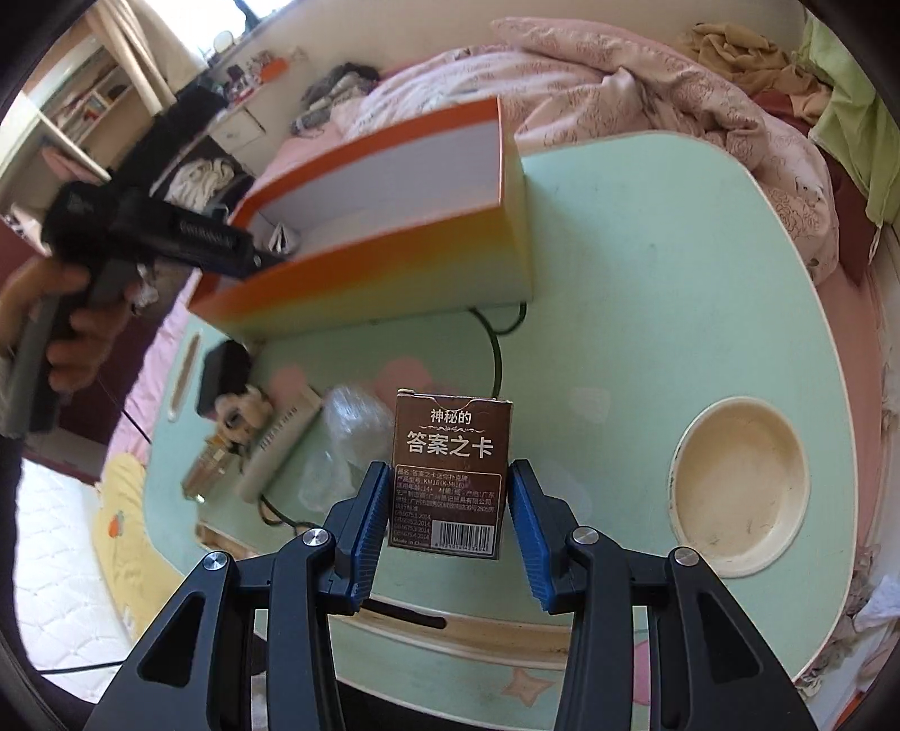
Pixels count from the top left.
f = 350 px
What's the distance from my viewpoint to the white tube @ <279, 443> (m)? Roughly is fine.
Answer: 0.19m.
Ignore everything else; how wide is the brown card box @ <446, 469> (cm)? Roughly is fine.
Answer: Somewhere near 4cm.
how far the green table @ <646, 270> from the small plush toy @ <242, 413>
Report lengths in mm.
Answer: It's about 253mm.
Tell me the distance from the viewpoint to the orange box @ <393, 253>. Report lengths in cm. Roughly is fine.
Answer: It's about 15cm away.
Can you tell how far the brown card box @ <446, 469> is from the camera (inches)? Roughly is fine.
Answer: It's 4in away.
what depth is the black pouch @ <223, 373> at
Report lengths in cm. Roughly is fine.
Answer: About 22cm.
